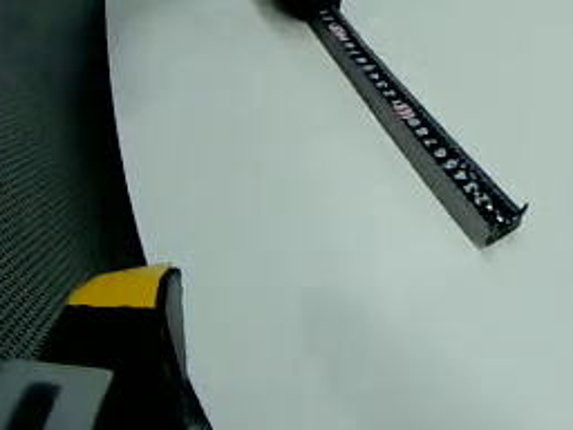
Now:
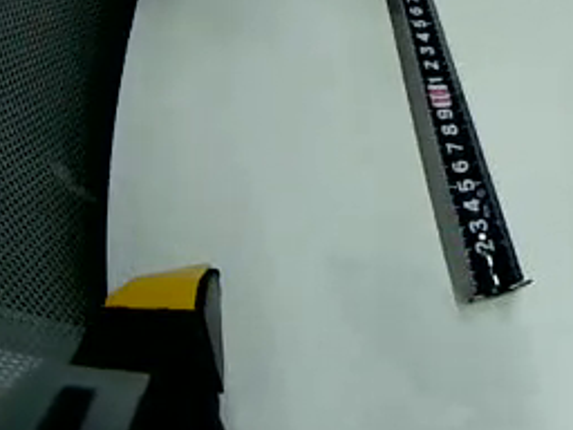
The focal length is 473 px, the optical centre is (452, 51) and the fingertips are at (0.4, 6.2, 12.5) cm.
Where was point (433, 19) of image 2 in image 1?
[377, 62]
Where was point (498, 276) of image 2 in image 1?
[500, 215]
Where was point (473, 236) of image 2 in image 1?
[470, 194]
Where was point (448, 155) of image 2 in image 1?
[429, 147]
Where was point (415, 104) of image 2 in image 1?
[389, 125]
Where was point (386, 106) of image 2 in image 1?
[361, 144]
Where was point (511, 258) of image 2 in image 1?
[504, 200]
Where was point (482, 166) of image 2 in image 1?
[457, 148]
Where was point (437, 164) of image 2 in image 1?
[424, 156]
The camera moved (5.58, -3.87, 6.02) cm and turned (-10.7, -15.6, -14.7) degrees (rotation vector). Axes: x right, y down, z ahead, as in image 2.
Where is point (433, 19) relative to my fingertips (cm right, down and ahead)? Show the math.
Same point in image 1: (377, 62)
Lens distortion: small
Without the rotation = (377, 62) rotated by (10.7, 15.6, 14.7) degrees = (517, -29)
Disparity in x = 517 − 433 = 84 px
Pixels from centre = 517 − 452 = 65 px
Depth = (focal length × move right − pixels from centre × move ahead) / disparity = (473 × 5.58 − 65 × 6.02) / 84 = (2639.34 − 391.3) / 84 = 2248.04 / 84 = 26.8 cm
Right of the camera = (x − centre x) × depth / focal length = (433 − 452) × 26.8 / 473 = -1.1 cm
Down from the camera = (y − centre y) × depth / focal length = (19 − 51) × 26.8 / 473 = -1.8 cm
Offset = (right, down, depth) − fingertips = (-1.1, -1.8, 26.8) − (0.4, 6.2, 12.5) = (-1.5, -8.0, 14.3) cm
Between the fingers? no
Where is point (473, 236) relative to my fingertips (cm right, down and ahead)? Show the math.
Same point in image 1: (470, 194)
Lens distortion: small
Without the rotation = (470, 194) rotated by (10.7, 15.6, 14.7) degrees = (573, 122)
Disparity in y = 122 − 236 = -114 px
Pixels from centre = 122 − 51 = 71 px
Depth = (focal length × move down − pixels from centre × move ahead) / disparity = (473 × (-3.87) − 71 × 6.02) / (-114) = (-1830.51 − 427.42) / (-114) = -2257.93 / (-114) = 19.8 cm
Right of the camera ≈ 0.9 cm
Down from the camera ≈ 8.2 cm
Offset = (right, down, depth) − fingertips = (0.9, 8.2, 19.8) − (0.4, 6.2, 12.5) = (0.5, 2.0, 7.3) cm
Between the fingers? no
